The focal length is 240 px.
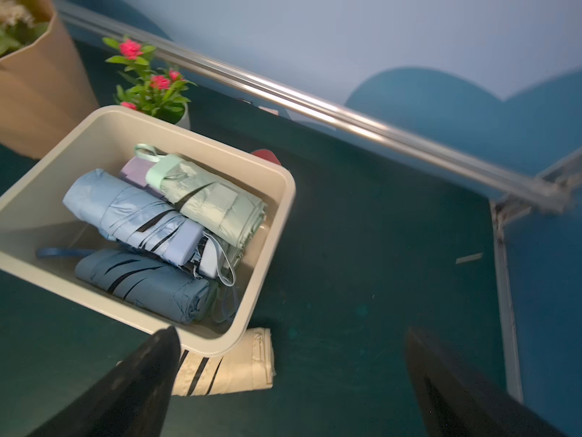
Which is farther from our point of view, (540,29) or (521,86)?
(521,86)

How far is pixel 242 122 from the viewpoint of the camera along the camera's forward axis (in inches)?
22.21

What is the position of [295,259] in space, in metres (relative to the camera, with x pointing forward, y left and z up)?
(0.438, -0.007, -0.067)

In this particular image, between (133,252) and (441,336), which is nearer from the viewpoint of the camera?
(133,252)

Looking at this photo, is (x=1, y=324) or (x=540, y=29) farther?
(x=1, y=324)

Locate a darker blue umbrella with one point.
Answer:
(144, 281)

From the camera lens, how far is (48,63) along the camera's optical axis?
33.2cm

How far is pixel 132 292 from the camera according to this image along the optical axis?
29.8 cm

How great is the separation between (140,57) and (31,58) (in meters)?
0.133

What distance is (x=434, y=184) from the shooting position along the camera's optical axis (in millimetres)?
568

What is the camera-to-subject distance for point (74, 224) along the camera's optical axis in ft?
1.109

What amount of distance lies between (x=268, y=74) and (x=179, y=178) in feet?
0.951

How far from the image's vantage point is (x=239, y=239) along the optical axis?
0.319 metres

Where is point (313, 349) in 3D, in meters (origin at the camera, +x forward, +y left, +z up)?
(0.378, -0.034, -0.185)

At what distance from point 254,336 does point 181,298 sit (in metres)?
0.113

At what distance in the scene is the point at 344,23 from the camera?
369 millimetres

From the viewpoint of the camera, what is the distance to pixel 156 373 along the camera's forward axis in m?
0.085

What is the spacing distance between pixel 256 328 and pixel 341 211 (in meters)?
0.258
